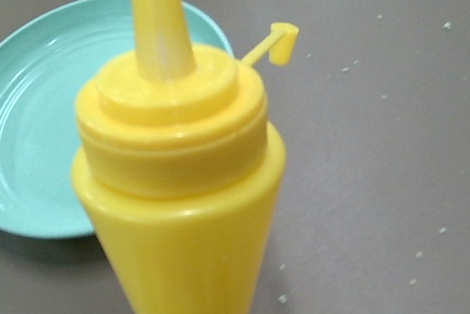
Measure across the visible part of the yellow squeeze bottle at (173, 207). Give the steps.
Actual size ≈ 3.7 cm
Edges: (74, 185), (268, 229)
Size in the image = √((268 - 74)² + (229 - 185)²) = 199 px
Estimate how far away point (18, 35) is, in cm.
31.7
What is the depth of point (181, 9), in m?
0.071
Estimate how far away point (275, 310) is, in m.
0.228
